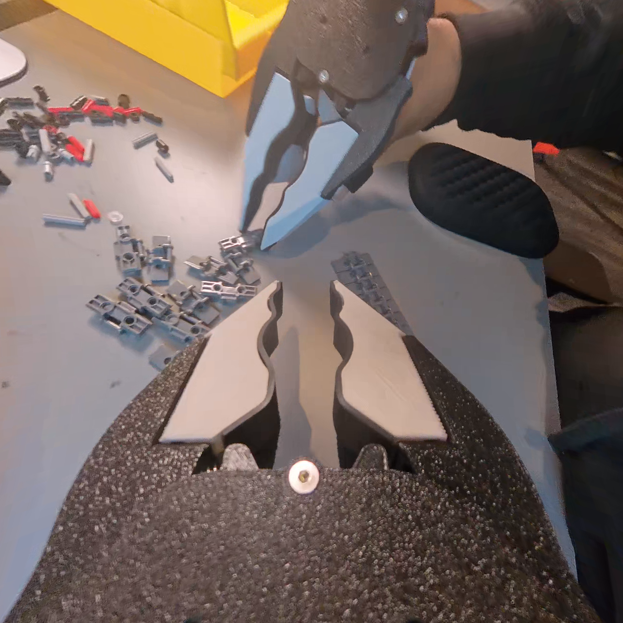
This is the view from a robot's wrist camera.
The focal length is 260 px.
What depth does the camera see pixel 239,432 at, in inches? Approximately 2.6 in
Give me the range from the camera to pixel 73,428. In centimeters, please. Approximately 13.9 cm
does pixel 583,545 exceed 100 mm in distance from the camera Yes
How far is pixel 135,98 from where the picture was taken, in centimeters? Approximately 24.4 cm
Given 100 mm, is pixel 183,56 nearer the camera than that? No
